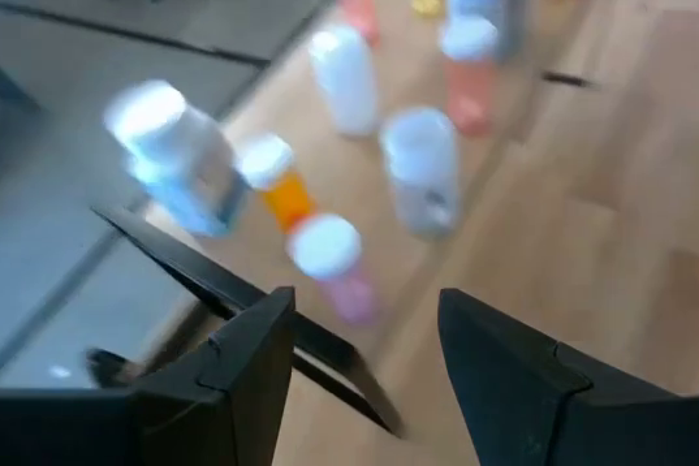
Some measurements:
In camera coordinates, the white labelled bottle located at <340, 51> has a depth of 23.8 cm.
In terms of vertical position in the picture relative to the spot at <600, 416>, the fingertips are further up.
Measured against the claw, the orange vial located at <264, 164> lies left.
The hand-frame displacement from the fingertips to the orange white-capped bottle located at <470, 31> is 6.0 cm to the right, 8.1 cm up and 14.6 cm forward.
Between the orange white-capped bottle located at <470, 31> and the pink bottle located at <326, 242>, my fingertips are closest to the pink bottle.
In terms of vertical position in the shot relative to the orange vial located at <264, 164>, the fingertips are further down.
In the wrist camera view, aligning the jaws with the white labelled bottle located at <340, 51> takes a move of 0.8 cm to the left and 7.2 cm up.
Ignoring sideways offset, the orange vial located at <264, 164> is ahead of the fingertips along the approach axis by 10.3 cm.
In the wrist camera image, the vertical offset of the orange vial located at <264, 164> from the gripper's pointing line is 1.9 cm up.
